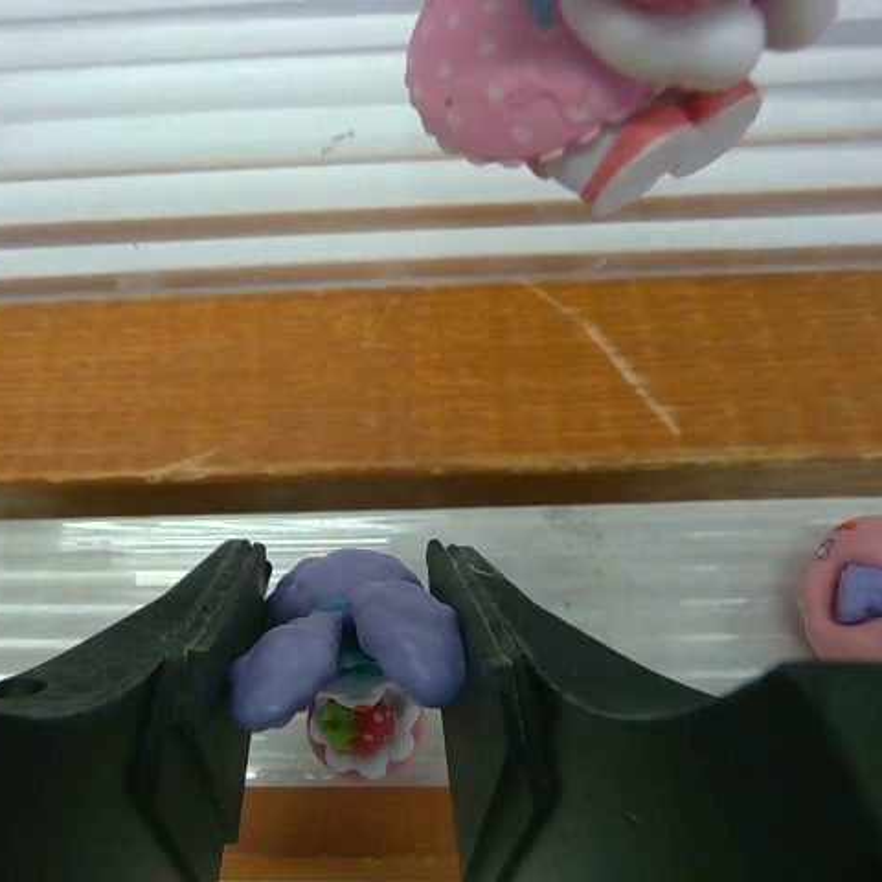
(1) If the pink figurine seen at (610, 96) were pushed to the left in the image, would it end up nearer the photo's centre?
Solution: yes
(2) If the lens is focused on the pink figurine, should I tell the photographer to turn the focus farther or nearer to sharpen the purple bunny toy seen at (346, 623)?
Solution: farther
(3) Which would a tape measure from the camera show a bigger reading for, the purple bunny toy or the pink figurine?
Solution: the purple bunny toy
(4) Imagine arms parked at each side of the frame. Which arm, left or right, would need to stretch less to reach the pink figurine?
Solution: right
